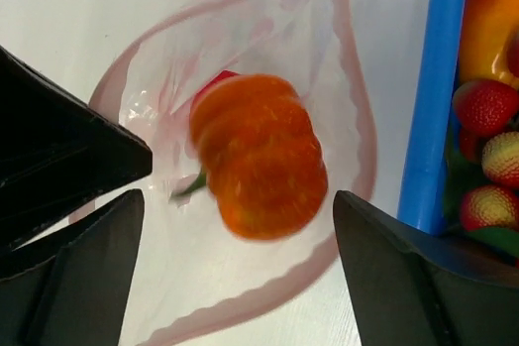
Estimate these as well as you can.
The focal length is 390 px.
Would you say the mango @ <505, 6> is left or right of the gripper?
Right.
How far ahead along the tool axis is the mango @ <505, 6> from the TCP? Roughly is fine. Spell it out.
Sixteen centimetres.
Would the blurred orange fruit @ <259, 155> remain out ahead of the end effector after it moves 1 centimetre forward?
Yes.
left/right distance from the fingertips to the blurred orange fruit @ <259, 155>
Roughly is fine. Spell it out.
Right: one centimetre.
